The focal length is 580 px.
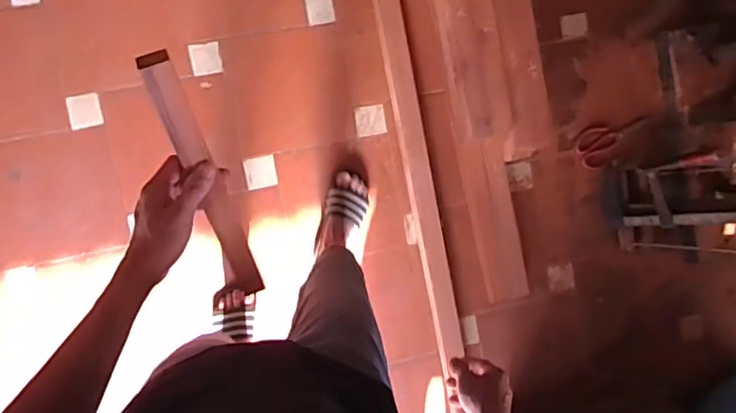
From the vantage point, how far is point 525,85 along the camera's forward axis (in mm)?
1407

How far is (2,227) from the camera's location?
1334 mm

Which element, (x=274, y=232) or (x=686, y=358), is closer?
(x=274, y=232)

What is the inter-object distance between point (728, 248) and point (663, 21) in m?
0.649

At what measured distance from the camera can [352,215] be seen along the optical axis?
1424mm

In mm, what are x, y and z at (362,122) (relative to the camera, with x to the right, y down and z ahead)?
(-14, -215, 1489)

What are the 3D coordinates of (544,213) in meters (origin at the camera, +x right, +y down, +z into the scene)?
(0.481, 0.018, 1.584)

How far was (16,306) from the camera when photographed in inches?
53.29

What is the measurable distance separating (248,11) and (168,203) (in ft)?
3.099

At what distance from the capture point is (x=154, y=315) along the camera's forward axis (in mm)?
1378

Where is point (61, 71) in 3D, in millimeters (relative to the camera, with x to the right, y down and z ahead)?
(-705, -311, 1333)

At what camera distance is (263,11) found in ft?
4.638

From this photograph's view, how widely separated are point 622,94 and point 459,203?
0.536m

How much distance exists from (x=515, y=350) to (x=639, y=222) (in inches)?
18.58

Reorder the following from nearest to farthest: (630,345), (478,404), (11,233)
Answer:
(478,404)
(11,233)
(630,345)

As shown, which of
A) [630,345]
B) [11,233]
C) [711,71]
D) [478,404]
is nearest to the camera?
[478,404]

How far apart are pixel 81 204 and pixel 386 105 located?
78.2 centimetres

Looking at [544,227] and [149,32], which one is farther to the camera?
[544,227]

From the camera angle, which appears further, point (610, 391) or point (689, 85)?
point (610, 391)

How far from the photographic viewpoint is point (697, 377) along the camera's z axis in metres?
1.719

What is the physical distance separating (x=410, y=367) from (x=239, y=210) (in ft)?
1.963

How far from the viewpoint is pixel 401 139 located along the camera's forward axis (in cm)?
146.7

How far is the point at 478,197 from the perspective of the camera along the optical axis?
1.525 meters
